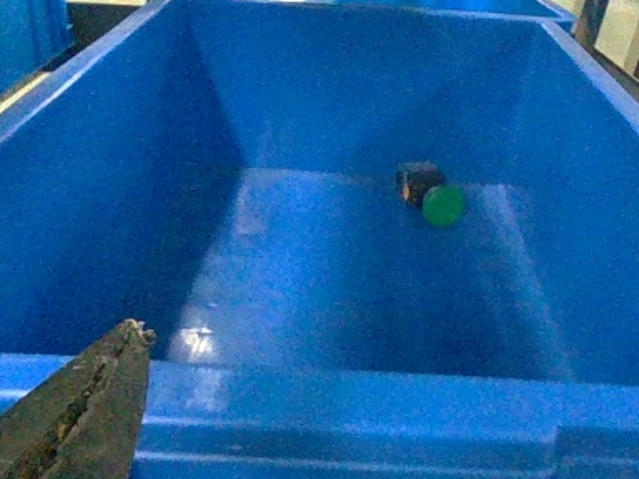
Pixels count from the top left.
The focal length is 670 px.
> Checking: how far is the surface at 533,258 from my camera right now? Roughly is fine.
From the viewpoint of this photo, the surface at 533,258 is 54 cm away.
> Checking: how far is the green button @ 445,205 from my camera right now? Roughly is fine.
From the viewpoint of this photo, the green button @ 445,205 is 59 cm away.
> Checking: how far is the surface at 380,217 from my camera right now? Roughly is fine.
From the viewpoint of this photo, the surface at 380,217 is 61 cm away.
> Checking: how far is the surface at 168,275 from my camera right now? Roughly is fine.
From the viewpoint of this photo, the surface at 168,275 is 53 cm away.
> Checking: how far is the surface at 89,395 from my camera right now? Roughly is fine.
From the viewpoint of this photo, the surface at 89,395 is 9 cm away.
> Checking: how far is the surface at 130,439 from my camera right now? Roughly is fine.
From the viewpoint of this photo, the surface at 130,439 is 10 cm away.
